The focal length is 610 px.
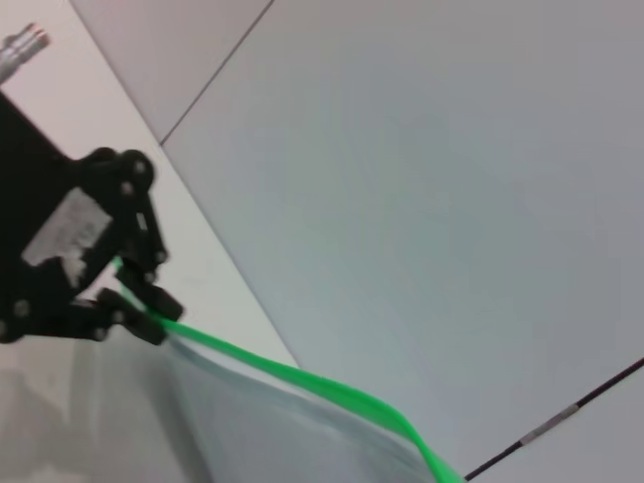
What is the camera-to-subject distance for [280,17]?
0.559 meters

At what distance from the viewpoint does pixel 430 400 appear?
1.465 ft

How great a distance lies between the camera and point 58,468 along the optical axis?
311 millimetres

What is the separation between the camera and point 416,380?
17.85 inches

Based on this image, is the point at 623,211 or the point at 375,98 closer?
the point at 623,211

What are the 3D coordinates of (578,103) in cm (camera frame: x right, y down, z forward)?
(15.9, -8.9, 39.1)

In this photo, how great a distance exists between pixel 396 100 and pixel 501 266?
0.514ft

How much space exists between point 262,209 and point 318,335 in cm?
12.7

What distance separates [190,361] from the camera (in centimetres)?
41.5

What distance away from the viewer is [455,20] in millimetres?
454

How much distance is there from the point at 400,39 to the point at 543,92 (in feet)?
0.424

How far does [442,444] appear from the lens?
0.440 m

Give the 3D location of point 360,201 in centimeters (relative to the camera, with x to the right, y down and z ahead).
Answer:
(2.6, -3.3, 49.1)

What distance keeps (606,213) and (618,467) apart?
0.155 metres

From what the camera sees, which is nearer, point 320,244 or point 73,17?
point 320,244

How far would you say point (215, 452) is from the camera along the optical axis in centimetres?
38.7

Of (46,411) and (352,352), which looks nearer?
(46,411)
